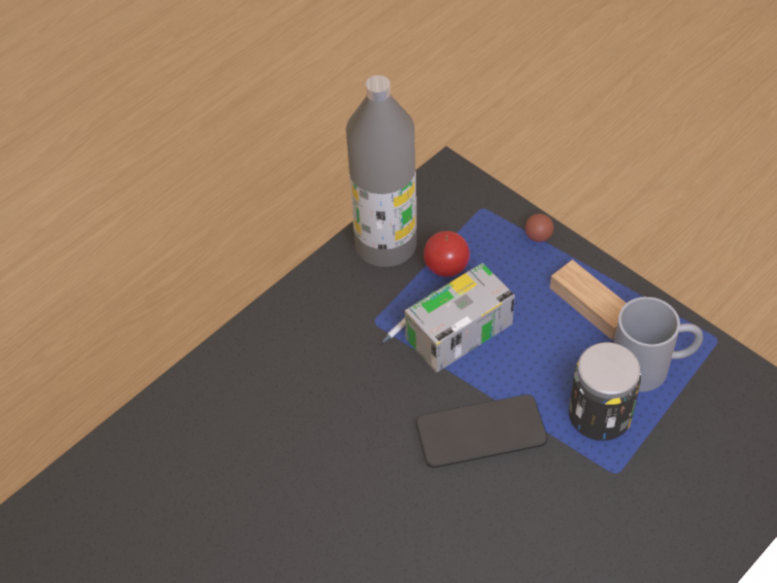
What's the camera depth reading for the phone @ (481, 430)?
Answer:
1.62 m
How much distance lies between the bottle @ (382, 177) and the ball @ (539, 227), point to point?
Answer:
0.27 m
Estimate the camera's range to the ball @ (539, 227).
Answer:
1.78 m
